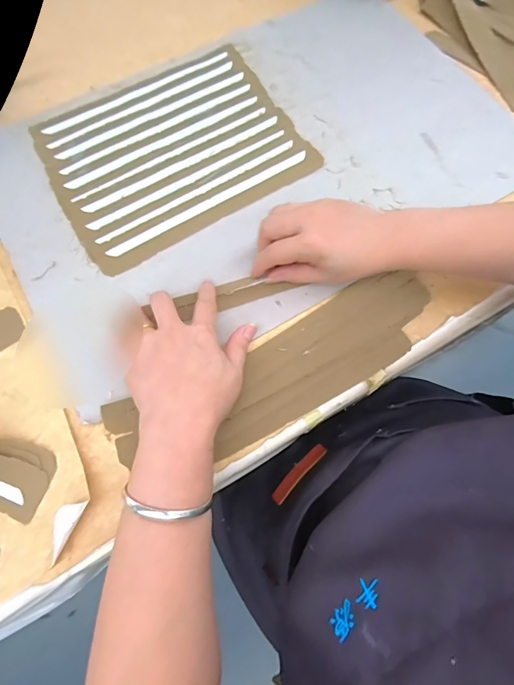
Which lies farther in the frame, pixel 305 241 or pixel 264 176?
pixel 264 176

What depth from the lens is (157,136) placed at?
1.426 feet

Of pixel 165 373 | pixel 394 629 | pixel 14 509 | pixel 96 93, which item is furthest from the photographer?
pixel 96 93

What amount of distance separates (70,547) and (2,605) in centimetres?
5.8

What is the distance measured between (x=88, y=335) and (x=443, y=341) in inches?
12.88

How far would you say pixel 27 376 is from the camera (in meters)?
0.351

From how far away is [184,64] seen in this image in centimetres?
47.5

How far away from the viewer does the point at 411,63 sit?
1.549 feet

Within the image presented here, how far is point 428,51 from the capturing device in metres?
0.479

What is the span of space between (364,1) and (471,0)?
12.9 cm

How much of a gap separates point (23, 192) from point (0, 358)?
181mm

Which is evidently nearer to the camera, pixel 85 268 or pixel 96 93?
pixel 85 268

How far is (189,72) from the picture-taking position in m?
0.471

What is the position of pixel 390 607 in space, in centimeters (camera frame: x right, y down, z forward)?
(7.1, 14.1, 20.9)

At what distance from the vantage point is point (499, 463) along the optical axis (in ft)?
0.785

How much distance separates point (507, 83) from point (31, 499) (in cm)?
64.7

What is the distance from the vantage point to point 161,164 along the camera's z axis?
419mm

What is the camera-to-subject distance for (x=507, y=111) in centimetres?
44.7

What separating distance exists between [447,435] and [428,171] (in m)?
0.293

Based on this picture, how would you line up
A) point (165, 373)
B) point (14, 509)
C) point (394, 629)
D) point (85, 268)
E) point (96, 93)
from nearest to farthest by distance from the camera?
point (394, 629), point (165, 373), point (14, 509), point (85, 268), point (96, 93)

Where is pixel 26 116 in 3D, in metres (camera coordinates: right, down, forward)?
(-0.257, -0.252, 0.440)

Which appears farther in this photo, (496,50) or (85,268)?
(496,50)

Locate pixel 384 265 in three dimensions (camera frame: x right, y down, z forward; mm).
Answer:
(107, -65, 330)
